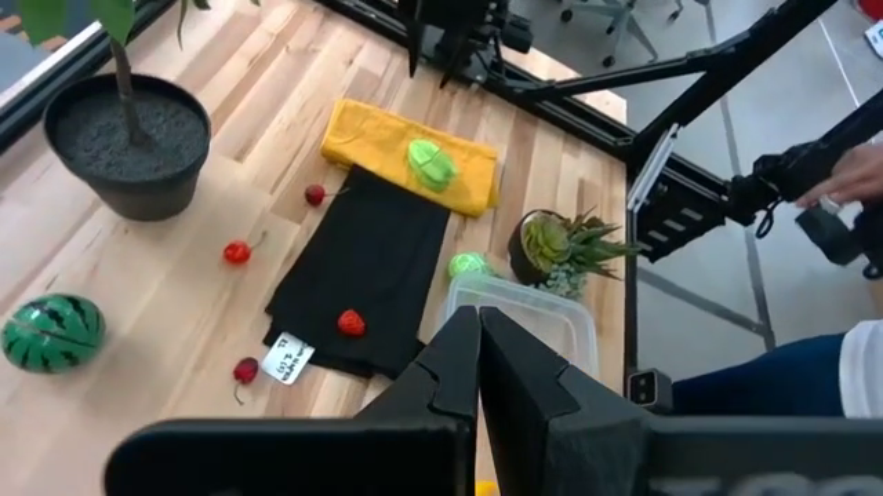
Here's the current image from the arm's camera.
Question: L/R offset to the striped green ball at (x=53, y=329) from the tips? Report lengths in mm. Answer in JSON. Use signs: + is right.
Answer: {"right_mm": -304}

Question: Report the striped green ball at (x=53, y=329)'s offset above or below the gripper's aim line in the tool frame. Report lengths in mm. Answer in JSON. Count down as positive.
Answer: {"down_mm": 112}

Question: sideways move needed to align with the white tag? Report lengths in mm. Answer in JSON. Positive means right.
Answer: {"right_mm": -166}

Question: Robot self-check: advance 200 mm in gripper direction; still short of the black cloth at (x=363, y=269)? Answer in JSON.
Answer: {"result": true}

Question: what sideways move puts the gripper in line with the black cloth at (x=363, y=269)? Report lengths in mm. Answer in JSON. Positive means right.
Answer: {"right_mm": -103}

